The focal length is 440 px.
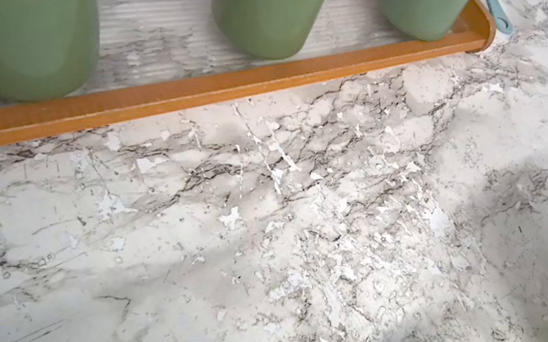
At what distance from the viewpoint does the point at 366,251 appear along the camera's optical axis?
0.302m

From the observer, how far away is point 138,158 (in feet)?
0.939

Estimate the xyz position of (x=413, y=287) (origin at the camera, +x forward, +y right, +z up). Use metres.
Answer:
(0.299, 0.099, -0.077)

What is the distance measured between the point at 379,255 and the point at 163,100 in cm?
17.0

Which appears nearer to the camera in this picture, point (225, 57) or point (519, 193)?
point (225, 57)

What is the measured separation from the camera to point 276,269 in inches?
10.85

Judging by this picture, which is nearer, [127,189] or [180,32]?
[127,189]

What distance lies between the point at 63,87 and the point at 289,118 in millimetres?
149

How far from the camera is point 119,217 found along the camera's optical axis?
0.865 feet

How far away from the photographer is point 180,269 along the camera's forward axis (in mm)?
259

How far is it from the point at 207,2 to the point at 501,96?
31.0cm

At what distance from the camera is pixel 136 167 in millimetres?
283

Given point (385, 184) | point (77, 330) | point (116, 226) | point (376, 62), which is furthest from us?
point (376, 62)

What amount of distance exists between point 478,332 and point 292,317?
14.1 cm

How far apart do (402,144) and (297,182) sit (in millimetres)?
109

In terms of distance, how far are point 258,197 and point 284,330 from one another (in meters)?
0.083

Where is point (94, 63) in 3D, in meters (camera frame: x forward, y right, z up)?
(0.273, -0.099, 0.057)

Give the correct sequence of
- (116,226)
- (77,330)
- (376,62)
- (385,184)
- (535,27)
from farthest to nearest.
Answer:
(535,27) > (376,62) > (385,184) > (116,226) > (77,330)

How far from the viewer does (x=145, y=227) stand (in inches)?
10.44

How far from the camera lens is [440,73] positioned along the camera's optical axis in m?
0.438

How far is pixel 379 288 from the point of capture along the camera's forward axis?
290mm

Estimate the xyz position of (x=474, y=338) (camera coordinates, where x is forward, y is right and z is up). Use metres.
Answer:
(0.293, 0.143, -0.111)

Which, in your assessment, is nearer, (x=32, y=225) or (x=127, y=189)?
(x=32, y=225)
